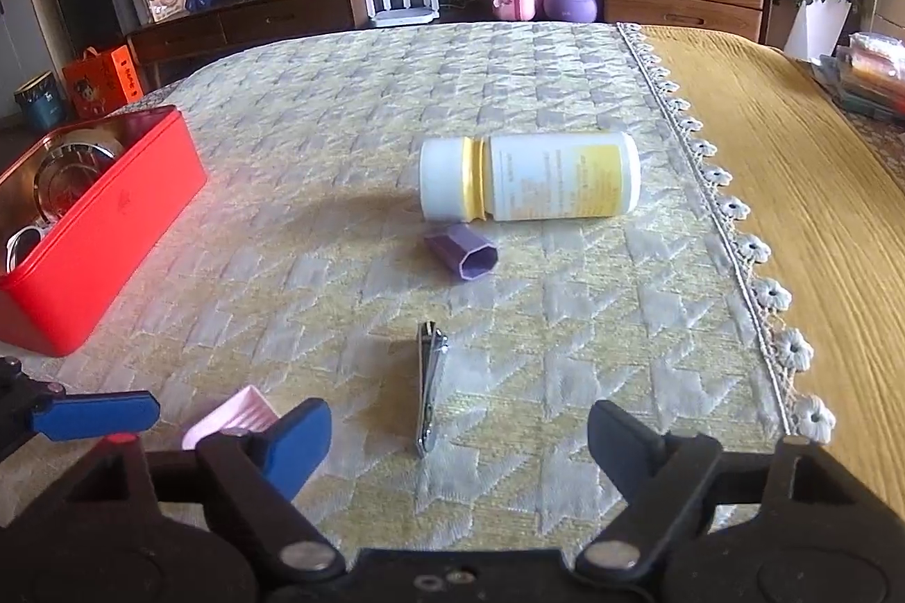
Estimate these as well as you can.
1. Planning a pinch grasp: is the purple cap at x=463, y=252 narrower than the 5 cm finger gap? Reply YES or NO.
YES.
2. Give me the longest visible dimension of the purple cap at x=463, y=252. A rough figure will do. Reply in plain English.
Based on the photo, the length of the purple cap at x=463, y=252 is estimated at 3 cm.
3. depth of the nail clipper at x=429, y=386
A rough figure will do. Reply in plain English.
From where the picture was taken, the nail clipper at x=429, y=386 is about 20 cm away.
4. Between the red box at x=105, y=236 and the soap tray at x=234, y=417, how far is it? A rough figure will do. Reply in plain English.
A string stretched from the soap tray at x=234, y=417 to the red box at x=105, y=236 would measure 15 cm.
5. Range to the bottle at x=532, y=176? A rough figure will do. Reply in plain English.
Seen from the camera, the bottle at x=532, y=176 lies at a depth of 24 cm.
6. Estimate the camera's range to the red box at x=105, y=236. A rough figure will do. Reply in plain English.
From the lens, the red box at x=105, y=236 is about 25 cm away.
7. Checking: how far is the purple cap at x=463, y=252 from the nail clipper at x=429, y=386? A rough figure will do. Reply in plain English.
The 3D distance between the purple cap at x=463, y=252 and the nail clipper at x=429, y=386 comes to 7 cm.
